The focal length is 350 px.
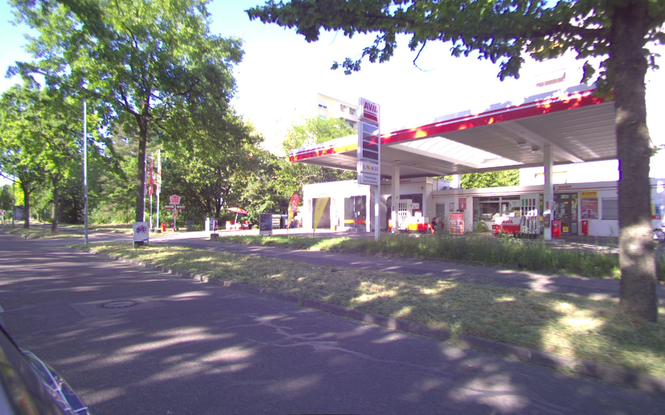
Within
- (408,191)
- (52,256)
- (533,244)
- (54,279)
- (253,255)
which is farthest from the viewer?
(408,191)

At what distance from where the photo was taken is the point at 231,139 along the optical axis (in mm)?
15775

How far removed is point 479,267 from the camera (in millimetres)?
9434

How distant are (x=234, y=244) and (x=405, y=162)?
1264 cm

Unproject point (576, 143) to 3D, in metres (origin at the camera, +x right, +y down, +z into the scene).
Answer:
(12.52, -3.09, 17.34)

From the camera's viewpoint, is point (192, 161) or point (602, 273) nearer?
point (602, 273)

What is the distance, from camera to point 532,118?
13041 millimetres

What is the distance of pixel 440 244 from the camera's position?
12.0 m

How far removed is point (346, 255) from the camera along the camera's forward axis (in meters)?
12.4

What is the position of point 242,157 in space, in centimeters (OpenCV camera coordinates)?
(-957, -544, 3920)

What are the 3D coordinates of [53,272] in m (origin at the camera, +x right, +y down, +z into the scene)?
(-7.17, 1.68, 9.03)

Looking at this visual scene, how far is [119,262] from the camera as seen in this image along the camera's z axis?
11.9 meters

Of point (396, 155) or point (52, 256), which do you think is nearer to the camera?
point (52, 256)

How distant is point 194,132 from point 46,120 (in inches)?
542

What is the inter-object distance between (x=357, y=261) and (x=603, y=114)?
34.8 ft

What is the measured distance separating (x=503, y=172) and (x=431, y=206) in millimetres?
8469

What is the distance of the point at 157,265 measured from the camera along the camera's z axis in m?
11.0

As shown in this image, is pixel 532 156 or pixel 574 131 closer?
pixel 574 131

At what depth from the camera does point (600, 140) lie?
16824 millimetres

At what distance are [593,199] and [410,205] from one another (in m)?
10.5

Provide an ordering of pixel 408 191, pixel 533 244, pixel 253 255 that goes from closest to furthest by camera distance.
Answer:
pixel 533 244
pixel 253 255
pixel 408 191

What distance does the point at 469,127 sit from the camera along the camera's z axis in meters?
14.3

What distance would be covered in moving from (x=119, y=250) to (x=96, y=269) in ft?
16.4
